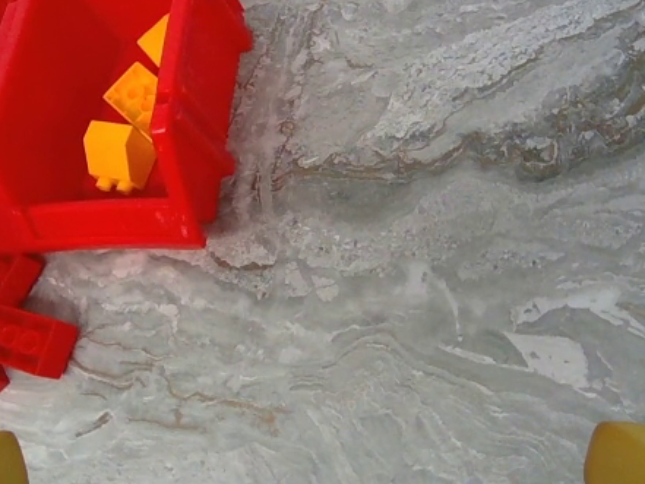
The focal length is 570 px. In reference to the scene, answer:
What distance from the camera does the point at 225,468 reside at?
278 mm

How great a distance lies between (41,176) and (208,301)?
12.7 centimetres

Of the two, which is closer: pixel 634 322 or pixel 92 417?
pixel 634 322

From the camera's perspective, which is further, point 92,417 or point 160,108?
point 92,417

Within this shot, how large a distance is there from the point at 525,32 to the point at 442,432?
21.4 cm

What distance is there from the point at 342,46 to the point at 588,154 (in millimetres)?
154

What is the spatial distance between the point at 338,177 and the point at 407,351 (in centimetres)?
10.2

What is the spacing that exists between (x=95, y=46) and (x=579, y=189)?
12.29 inches

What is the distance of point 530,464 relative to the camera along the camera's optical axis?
0.241m

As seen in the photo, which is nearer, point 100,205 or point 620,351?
point 620,351

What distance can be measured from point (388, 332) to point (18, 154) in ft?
0.743

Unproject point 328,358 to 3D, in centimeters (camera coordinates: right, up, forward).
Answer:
(0.3, -5.8, 28.2)

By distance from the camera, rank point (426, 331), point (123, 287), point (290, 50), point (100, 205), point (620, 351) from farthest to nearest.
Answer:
point (290, 50) > point (123, 287) > point (100, 205) > point (426, 331) > point (620, 351)

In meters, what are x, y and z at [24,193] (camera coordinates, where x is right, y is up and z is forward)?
(-0.169, 0.027, 0.316)

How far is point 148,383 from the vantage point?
1.005 feet

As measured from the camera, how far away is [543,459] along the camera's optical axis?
0.788 ft

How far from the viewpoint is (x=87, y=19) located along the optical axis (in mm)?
368

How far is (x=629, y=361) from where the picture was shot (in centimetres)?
24.3

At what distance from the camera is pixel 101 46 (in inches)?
15.00

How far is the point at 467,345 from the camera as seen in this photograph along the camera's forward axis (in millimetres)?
265

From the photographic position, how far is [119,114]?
14.81 inches

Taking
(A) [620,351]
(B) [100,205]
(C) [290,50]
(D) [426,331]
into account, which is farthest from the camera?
(C) [290,50]

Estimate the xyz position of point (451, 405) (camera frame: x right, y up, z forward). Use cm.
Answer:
(5.7, -7.3, 25.8)
